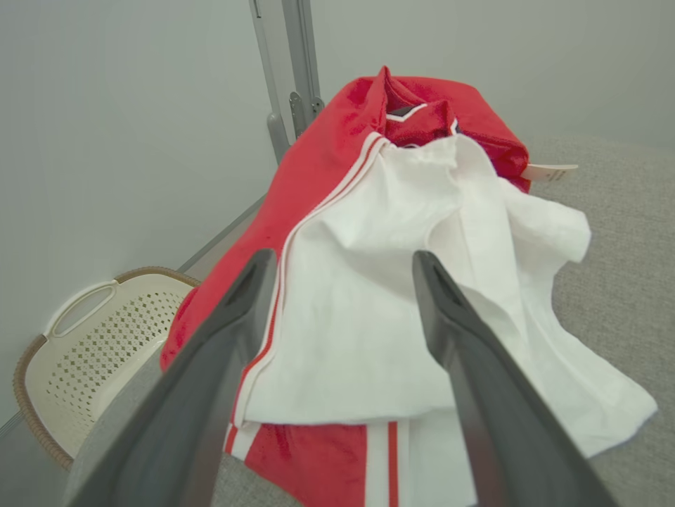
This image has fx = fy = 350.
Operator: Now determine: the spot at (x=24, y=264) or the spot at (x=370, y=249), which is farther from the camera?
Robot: spot at (x=24, y=264)
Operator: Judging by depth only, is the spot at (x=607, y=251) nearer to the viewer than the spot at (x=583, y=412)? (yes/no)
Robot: no
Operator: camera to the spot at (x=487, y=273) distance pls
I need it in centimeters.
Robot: 12.9
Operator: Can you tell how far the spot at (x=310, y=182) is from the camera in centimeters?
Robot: 18.3
